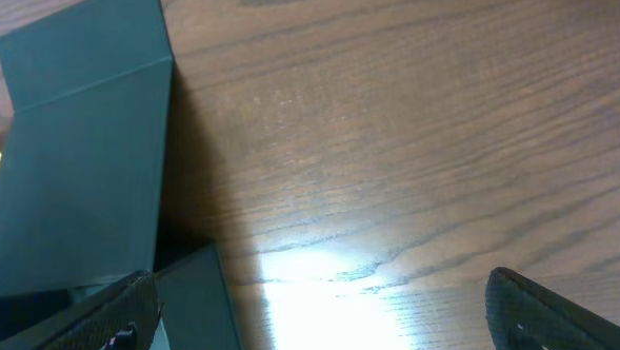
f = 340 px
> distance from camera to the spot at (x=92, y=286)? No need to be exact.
10 in.
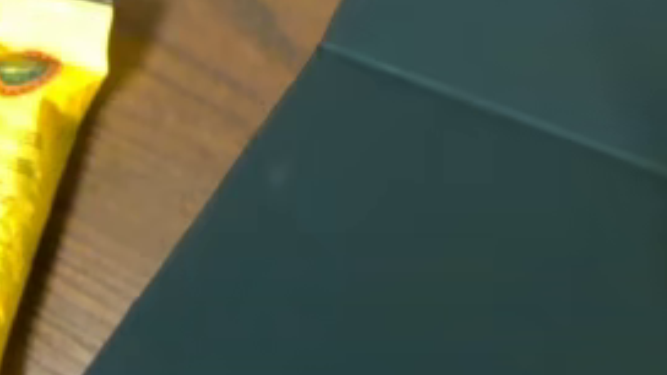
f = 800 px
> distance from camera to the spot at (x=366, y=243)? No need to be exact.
10 in.
